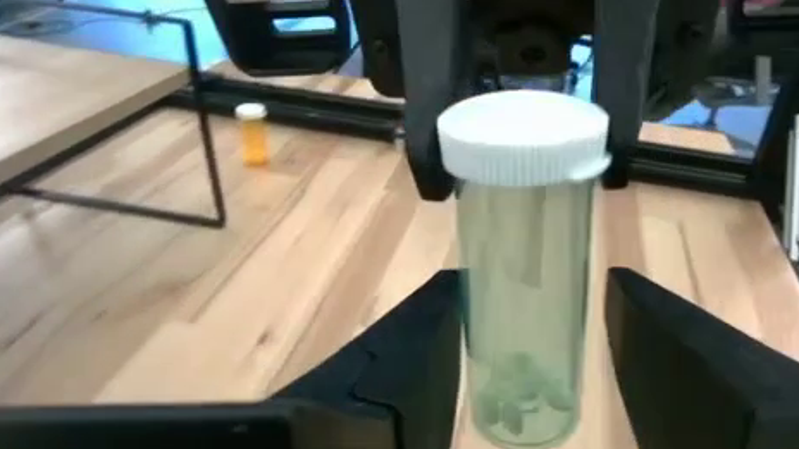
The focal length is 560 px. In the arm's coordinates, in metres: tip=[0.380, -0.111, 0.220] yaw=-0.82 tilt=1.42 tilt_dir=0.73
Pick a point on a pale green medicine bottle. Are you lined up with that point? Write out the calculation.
Pale green medicine bottle: at (520, 138)
Spot straight below the gripper: (534, 295)
Error right in the picture: about -0.010 m
Error up in the picture: about -0.014 m, ignoring height (the point only appears above the landing spot because of the viewpoint)
Picture right, in the arm's axes = (cos(yaw), sin(yaw)) = (cos(-0.82), sin(-0.82)) = (0.682, -0.731)
Picture up, in the arm's axes = (-sin(yaw), cos(yaw)) = (0.731, 0.682)
Move = error right * picture right + error up * picture up = -0.010 * (0.682, -0.731) + (-0.014) * (0.731, 0.682) = (-0.017, -0.002) m
New position = tip + move = (0.380, -0.111) + (-0.017, -0.002) = (0.363, -0.113) m
Length of the move = sqrt((-0.017)^2 + (-0.002)^2) = 0.017 m
Lined up (within 0.02 m)? 0.017 < 0.02, so yes
